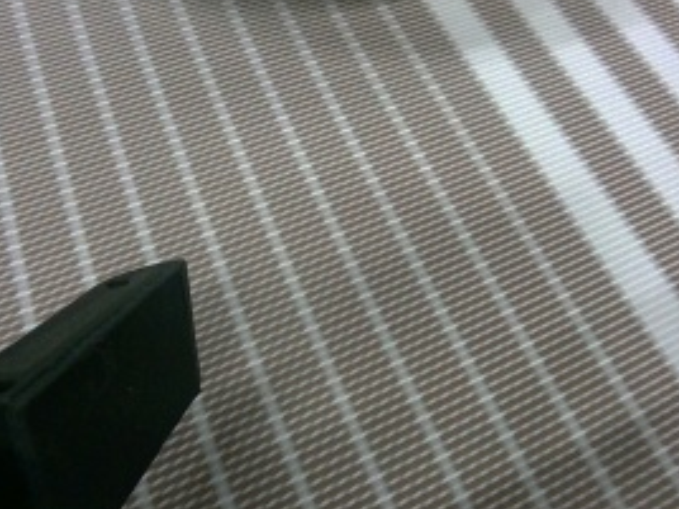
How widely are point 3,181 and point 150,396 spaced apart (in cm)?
8.5

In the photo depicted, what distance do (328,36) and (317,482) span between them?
0.368 ft

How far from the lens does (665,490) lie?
0.10 meters

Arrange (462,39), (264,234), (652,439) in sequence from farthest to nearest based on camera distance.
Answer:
(462,39), (264,234), (652,439)

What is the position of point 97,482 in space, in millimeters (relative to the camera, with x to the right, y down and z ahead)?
(-28, 27, 68)

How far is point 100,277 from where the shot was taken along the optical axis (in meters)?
0.12

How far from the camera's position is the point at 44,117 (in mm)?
145

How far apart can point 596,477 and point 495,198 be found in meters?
0.06

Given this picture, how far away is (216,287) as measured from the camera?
0.12 meters

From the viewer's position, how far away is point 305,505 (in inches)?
3.98

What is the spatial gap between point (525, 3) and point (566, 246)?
0.255ft

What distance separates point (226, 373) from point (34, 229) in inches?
2.22

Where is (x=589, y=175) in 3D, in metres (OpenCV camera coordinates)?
(0.060, -0.019, 0.126)

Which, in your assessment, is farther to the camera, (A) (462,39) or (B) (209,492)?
(A) (462,39)

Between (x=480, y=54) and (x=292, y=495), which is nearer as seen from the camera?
(x=292, y=495)

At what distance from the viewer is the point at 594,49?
0.14m

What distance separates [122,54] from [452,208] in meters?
0.10

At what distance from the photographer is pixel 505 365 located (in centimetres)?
10.9

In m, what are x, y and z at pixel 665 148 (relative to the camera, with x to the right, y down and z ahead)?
(0.081, -0.027, 0.128)

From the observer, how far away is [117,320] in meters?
0.07

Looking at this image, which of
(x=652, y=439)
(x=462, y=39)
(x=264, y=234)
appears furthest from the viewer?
(x=462, y=39)

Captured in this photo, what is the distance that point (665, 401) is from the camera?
10.2cm
